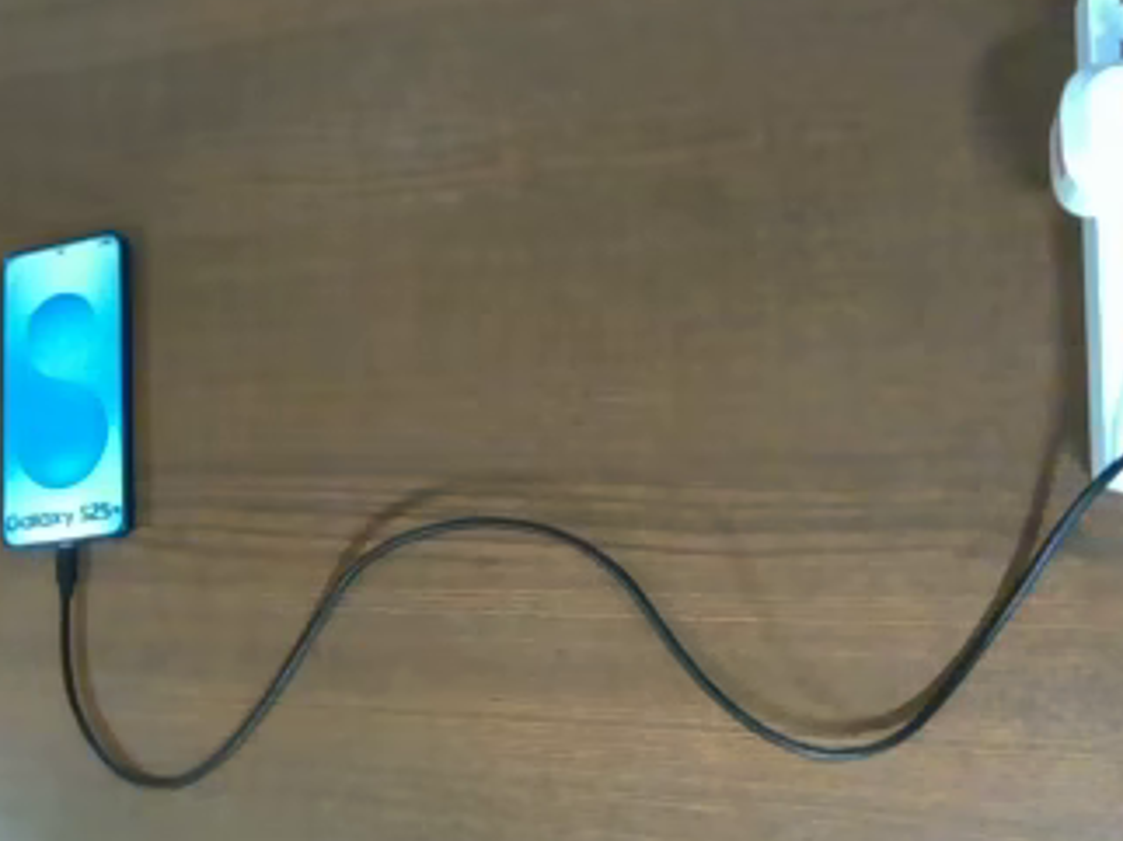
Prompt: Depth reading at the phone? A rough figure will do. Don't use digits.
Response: Fifty-seven centimetres.

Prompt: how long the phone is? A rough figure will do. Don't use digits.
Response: Sixteen centimetres.

